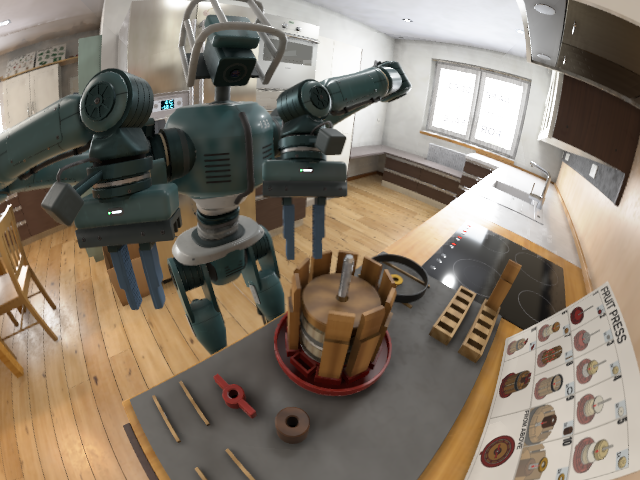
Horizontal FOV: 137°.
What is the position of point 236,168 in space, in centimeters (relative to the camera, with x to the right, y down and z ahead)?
(-17.5, -15.0, 52.9)

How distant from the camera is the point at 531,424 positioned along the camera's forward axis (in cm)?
26.3

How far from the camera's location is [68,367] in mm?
1024

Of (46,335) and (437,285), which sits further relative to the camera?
(46,335)

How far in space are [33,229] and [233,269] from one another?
342.3 centimetres

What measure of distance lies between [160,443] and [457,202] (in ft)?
5.112

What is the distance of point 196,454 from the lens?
287mm

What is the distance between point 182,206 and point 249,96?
89.1cm

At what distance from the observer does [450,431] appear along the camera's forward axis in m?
0.355

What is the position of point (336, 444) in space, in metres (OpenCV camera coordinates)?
(0.026, 0.322, 0.335)

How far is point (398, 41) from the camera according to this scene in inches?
135.30

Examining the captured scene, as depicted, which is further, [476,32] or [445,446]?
[476,32]

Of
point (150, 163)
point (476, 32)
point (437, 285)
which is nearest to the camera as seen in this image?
point (150, 163)

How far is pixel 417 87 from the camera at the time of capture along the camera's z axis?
3.587 m

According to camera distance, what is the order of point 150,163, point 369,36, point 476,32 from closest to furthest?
point 150,163 → point 476,32 → point 369,36

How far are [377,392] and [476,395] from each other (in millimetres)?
218

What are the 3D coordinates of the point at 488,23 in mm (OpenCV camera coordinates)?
(1732, -2225, 1714)

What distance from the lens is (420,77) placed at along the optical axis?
3479 mm

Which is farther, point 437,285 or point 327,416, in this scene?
point 437,285

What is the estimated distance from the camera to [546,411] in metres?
0.258

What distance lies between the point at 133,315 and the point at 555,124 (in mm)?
2651

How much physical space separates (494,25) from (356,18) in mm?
1792

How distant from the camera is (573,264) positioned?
0.882 metres
